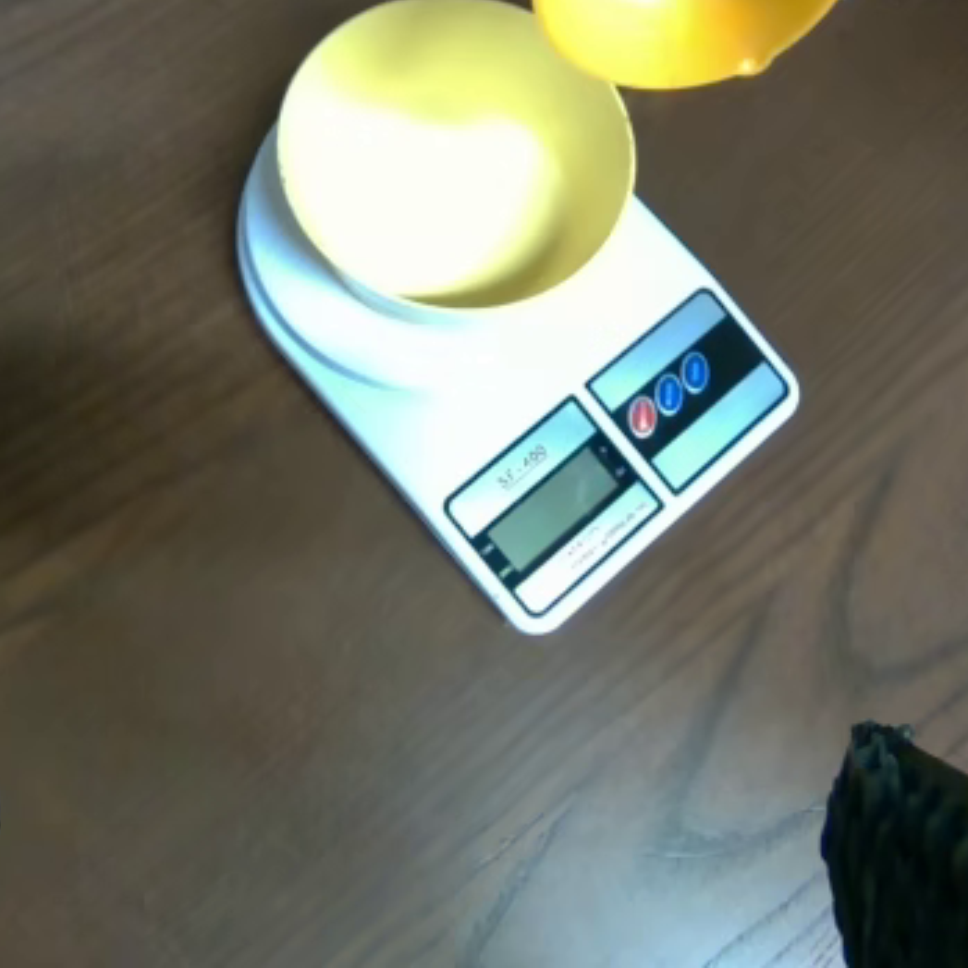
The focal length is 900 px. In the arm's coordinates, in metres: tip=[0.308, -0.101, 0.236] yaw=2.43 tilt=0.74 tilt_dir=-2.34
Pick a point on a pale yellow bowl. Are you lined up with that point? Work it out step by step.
Pale yellow bowl: pixel (456, 140)
Where the gripper would land if it went straight down: (377, 746)
Offset right in the image ≈ 0.024 m
Offset up in the image ≈ 0.223 m
Image right, in the arm's axes = (cos(yaw), sin(yaw)) = (cos(2.43), sin(2.43)) = (-0.757, 0.653)
Image up, in the arm's axes = (-sin(yaw), cos(yaw)) = (-0.653, -0.757)
Move = offset right * image right + offset up * image up = 0.024 * (-0.757, 0.653) + 0.223 * (-0.653, -0.757) = (-0.164, -0.153) m
New position = tip + move = (0.308, -0.101) + (-0.164, -0.153) = (0.144, -0.254) m
Distance to move = sqrt((-0.164)^2 + (-0.153)^2) = 0.224 m
Lined up (within 0.02 m)? 0.224 >= 0.02, so no
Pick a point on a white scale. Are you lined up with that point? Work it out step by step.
White scale: pixel (556, 422)
Where the gripper would land if it went straight down: (377, 746)
Offset right in the image ≈ 0.065 m
Offset up in the image ≈ 0.119 m
Image right, in the arm's axes = (cos(yaw), sin(yaw)) = (cos(2.43), sin(2.43)) = (-0.757, 0.653)
Image up, in the arm's axes = (-sin(yaw), cos(yaw)) = (-0.653, -0.757)
Move = offset right * image right + offset up * image up = 0.065 * (-0.757, 0.653) + 0.119 * (-0.653, -0.757) = (-0.127, -0.048) m
New position = tip + move = (0.308, -0.101) + (-0.127, -0.048) = (0.181, -0.149) m
Distance to move = sqrt((-0.127)^2 + (-0.048)^2) = 0.136 m
Lined up (within 0.02 m)? 0.136 >= 0.02, so no
